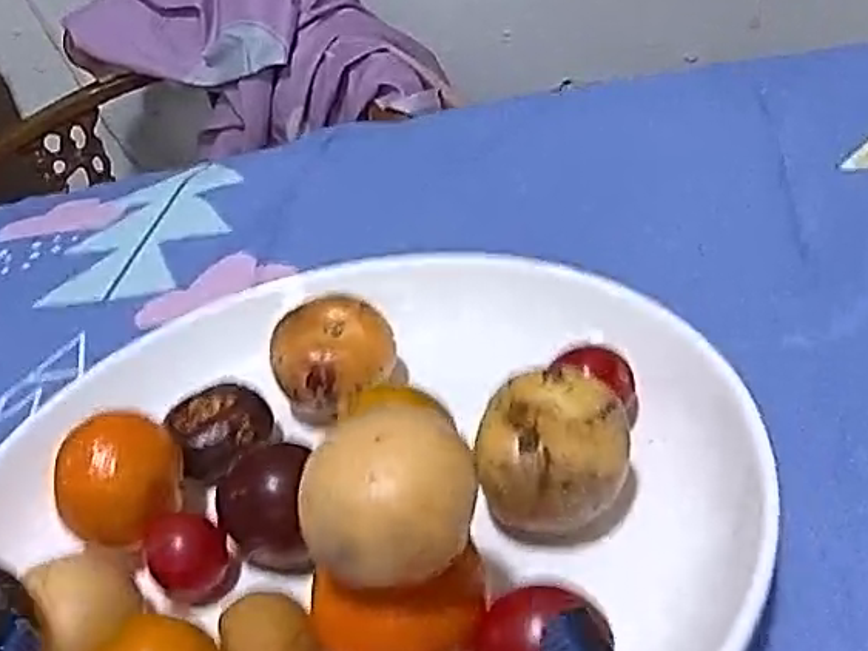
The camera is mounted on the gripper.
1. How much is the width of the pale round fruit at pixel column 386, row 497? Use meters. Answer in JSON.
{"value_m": 0.039}
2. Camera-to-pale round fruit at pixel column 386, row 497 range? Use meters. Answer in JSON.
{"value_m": 0.204}
